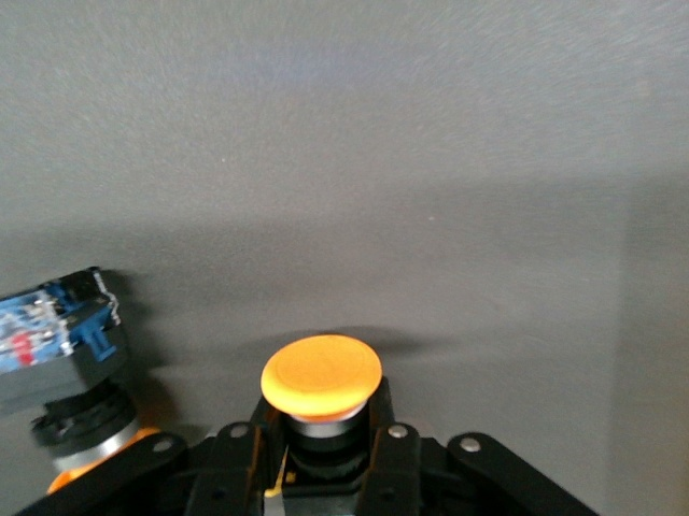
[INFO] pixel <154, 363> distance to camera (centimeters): 17.0
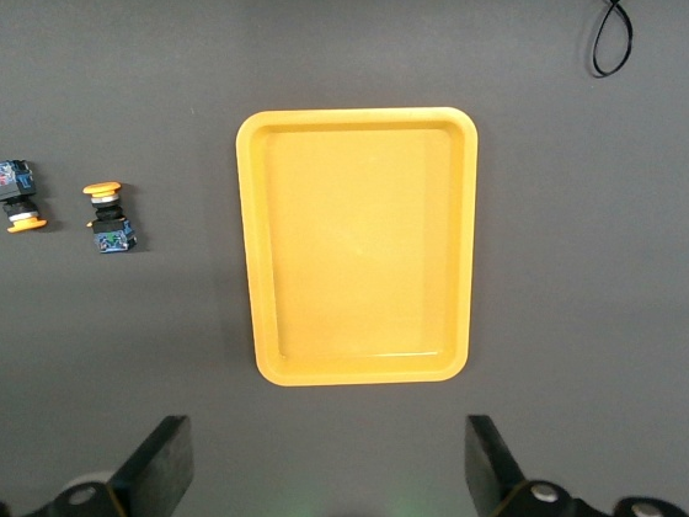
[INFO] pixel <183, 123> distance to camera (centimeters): 54.9
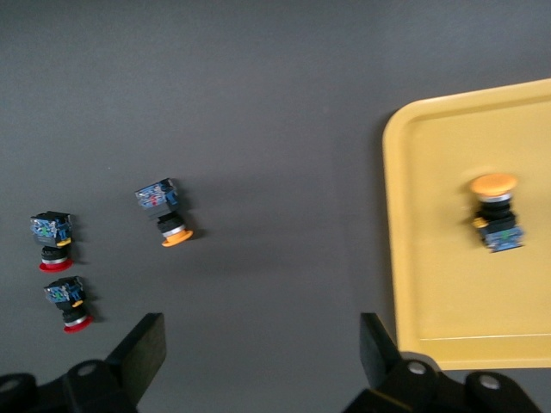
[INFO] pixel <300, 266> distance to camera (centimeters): 42.8
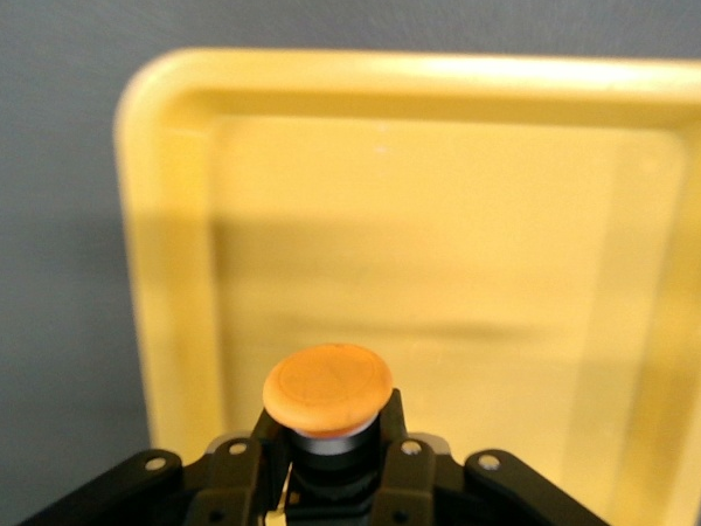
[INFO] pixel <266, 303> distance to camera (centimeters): 23.4
